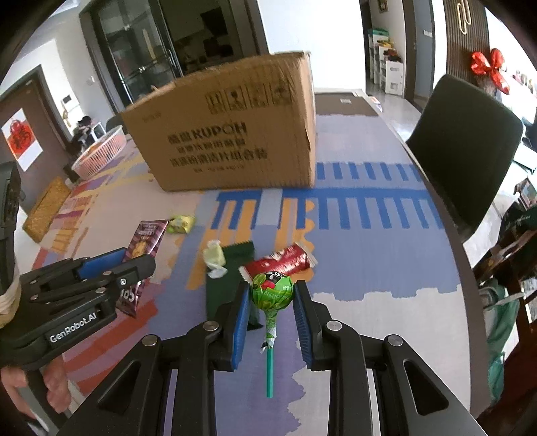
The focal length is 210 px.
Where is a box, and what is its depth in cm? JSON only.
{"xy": [237, 124], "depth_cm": 18.3}
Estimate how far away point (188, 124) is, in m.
0.189
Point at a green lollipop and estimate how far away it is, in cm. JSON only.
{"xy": [271, 288], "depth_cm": 10.7}
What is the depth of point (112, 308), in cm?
8.0
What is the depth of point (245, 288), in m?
0.108
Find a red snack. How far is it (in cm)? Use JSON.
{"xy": [293, 259], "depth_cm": 17.0}
